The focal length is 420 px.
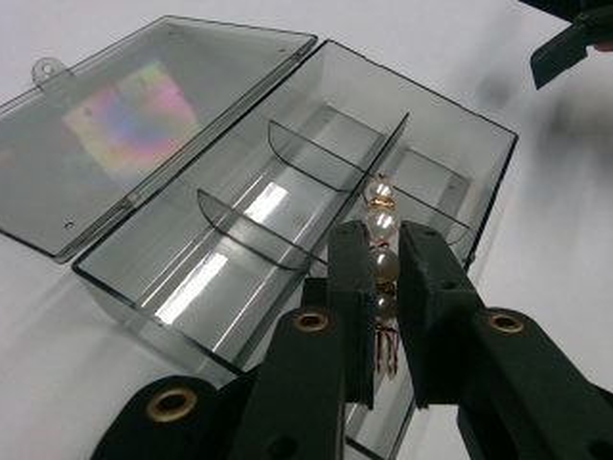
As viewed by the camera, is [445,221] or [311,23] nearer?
[445,221]

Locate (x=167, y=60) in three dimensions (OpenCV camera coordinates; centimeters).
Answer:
(-9.0, -11.1, 28.0)

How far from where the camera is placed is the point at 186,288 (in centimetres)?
19.5

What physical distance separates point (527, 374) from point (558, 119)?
31.7 centimetres

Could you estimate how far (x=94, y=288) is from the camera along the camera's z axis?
5.90 inches

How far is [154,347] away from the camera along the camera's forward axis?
0.18m

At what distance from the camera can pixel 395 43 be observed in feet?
1.07

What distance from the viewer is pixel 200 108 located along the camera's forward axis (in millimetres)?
259

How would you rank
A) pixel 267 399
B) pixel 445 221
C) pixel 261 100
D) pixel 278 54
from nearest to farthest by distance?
pixel 267 399 < pixel 261 100 < pixel 445 221 < pixel 278 54

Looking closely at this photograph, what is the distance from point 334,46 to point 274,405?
0.747 ft

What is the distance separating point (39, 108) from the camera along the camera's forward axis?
24.4 cm

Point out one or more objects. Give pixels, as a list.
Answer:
- clear box (227, 238)
- pearl string (380, 252)

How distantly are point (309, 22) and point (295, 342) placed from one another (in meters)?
0.32

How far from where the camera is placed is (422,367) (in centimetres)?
7.8

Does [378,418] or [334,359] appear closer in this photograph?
[334,359]

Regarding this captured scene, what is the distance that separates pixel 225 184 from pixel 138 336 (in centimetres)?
8.4

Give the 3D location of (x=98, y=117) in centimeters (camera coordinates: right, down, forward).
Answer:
(-11.7, -6.3, 24.6)

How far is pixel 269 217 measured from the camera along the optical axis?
22.1 cm
